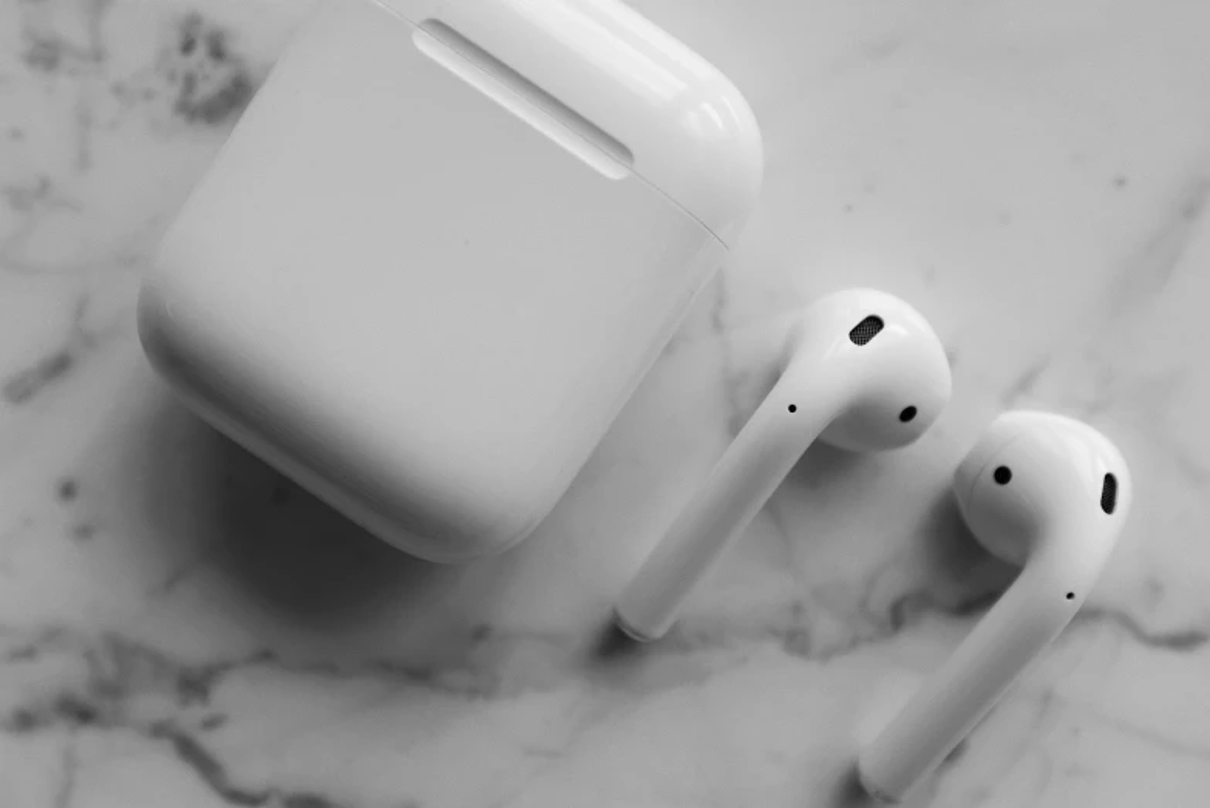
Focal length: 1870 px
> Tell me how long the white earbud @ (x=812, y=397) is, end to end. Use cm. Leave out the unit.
3.9
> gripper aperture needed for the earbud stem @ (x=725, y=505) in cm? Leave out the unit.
0.5
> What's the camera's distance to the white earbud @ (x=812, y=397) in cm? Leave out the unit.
16.8
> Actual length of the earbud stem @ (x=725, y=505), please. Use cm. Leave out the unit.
2.8
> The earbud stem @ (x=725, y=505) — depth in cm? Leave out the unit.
16.9
